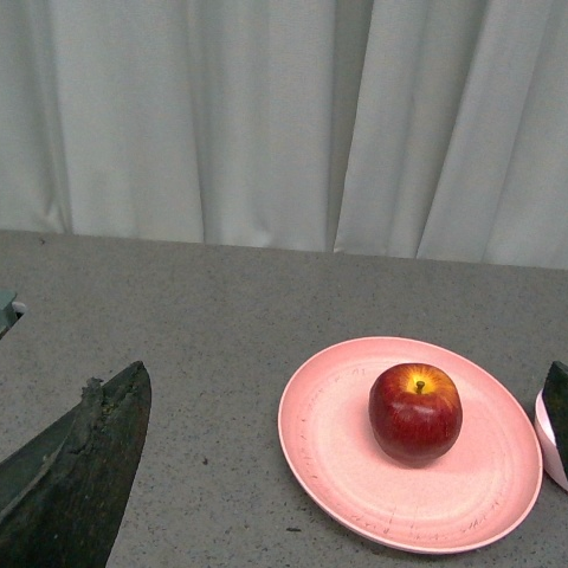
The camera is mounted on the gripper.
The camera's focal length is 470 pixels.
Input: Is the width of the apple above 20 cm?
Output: no
